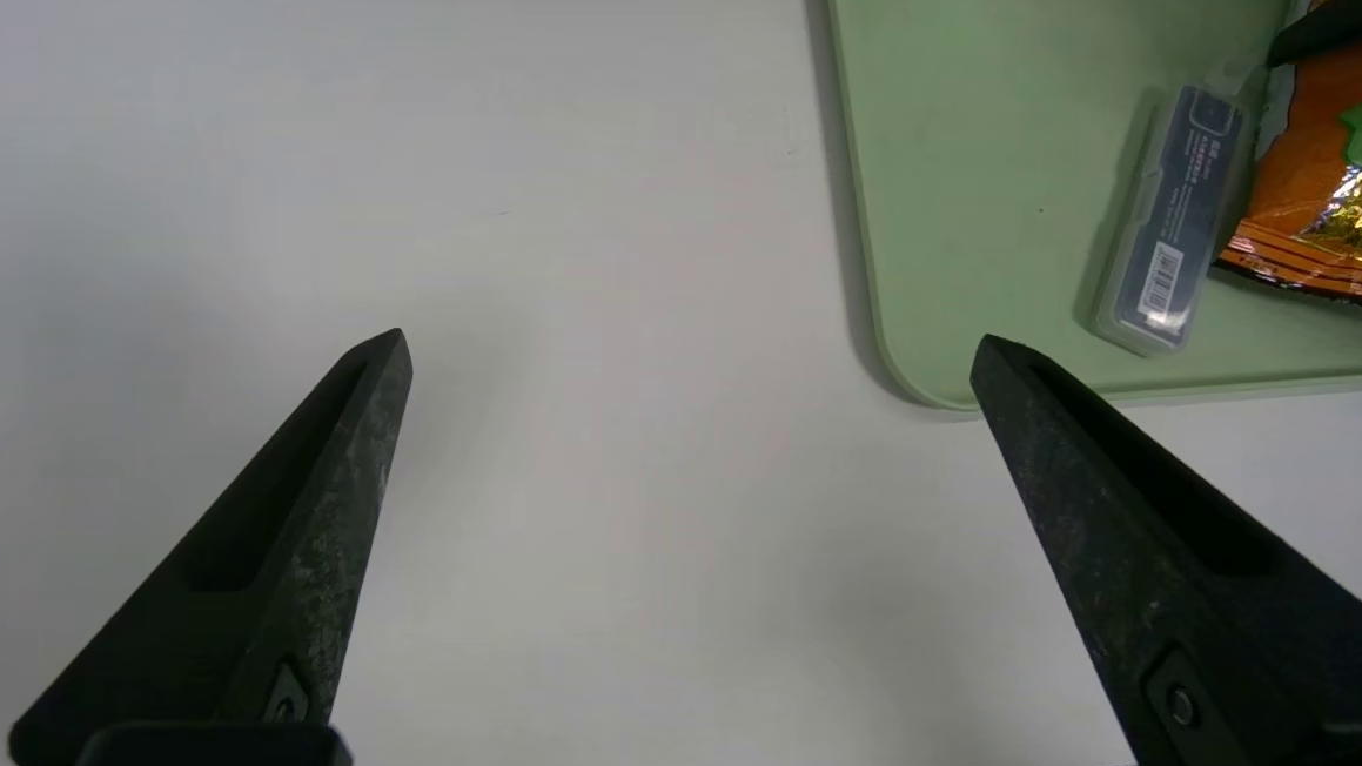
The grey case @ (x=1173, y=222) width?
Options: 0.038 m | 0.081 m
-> 0.038 m
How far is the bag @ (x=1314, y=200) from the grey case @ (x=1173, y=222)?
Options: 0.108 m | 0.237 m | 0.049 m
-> 0.049 m
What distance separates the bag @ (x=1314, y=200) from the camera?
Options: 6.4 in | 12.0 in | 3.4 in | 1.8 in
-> 12.0 in
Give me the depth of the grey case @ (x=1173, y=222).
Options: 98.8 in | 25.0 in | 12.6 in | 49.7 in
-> 12.6 in
